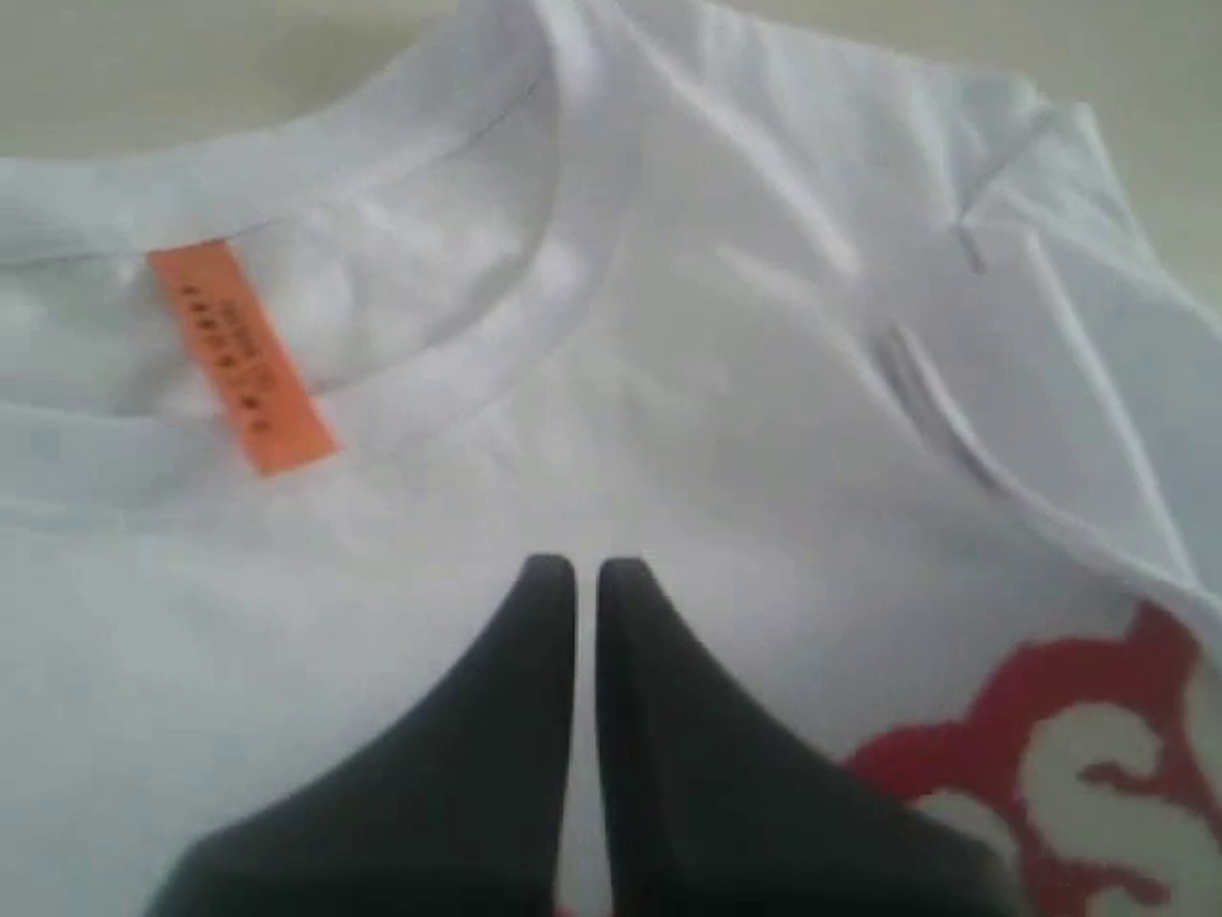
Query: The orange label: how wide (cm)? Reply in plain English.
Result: The orange label: about 1.4 cm.
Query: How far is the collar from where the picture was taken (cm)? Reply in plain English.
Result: About 18.8 cm.
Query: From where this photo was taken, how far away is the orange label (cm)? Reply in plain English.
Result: Maybe 16.5 cm.
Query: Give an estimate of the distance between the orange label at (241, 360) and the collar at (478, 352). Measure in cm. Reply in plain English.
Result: Roughly 4.4 cm in a straight line.
